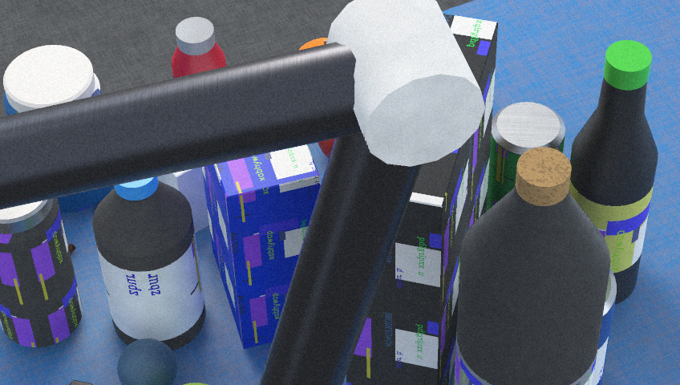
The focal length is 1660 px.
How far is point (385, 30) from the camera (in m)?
0.771
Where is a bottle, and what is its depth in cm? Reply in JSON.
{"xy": [618, 161], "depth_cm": 113.0}
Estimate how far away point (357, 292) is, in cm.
86.6
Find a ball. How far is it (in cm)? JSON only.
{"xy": [147, 363], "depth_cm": 116.8}
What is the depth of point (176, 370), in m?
1.188
